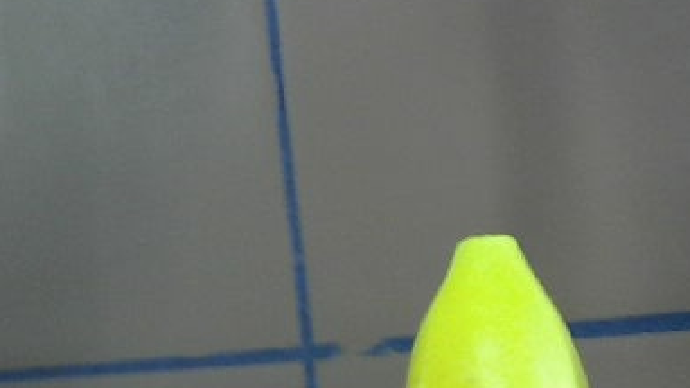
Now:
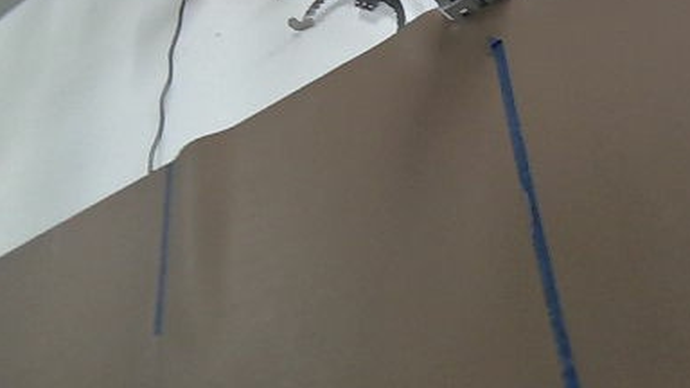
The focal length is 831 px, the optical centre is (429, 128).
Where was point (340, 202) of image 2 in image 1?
[105, 42]
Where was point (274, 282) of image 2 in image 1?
[45, 118]
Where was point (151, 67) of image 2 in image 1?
out of view
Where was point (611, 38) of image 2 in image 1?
out of view
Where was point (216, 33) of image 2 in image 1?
out of view
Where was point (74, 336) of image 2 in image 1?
out of view
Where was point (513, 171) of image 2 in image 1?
[267, 46]
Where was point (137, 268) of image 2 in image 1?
out of view
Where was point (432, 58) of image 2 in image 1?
out of view
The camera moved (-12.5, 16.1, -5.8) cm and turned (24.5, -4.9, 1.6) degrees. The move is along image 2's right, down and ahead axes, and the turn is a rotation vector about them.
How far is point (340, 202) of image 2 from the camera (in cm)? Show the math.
In image 1: (105, 42)
Lens distortion: small
Corrected for the turn = (105, 42) rotated by (-24.5, 4.9, -1.6) degrees = (174, 413)
Disparity in y = 413 - 202 = 211 px
Pixels from centre = 413 - 128 = 285 px
Depth = (focal length * move down - pixels from centre * move ahead) / disparity = (831 * 16.1 - 285 * (-5.8)) / 211 = (13379.1 - (-1653)) / 211 = 15032.1 / 211 = 71.2 cm
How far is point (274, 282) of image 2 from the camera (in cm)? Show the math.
In image 1: (45, 118)
Lens distortion: small
Corrected for the turn = (45, 118) rotated by (-24.5, 4.9, -1.6) degrees = (103, 499)
Disparity in y = 499 - 282 = 217 px
Pixels from centre = 499 - 128 = 371 px
Depth = (focal length * move down - pixels from centre * move ahead) / disparity = (831 * 16.1 - 371 * (-5.8)) / 217 = (13379.1 - (-2151.8)) / 217 = 15530.9 / 217 = 71.6 cm
